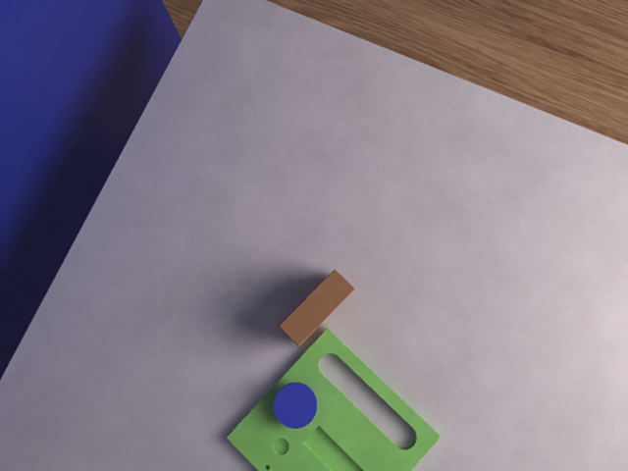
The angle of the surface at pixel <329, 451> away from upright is 90 degrees.
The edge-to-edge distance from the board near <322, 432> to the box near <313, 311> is 0.8 cm.
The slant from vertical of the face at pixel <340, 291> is 90 degrees.
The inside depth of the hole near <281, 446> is 0.3 cm.
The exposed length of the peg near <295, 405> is 1.3 cm.
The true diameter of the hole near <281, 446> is 1.8 cm.
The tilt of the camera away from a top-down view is 10 degrees.
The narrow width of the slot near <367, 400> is 2.7 cm.
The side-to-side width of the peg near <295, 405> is 4.8 cm.
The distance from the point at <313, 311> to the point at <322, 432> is 14.5 cm.
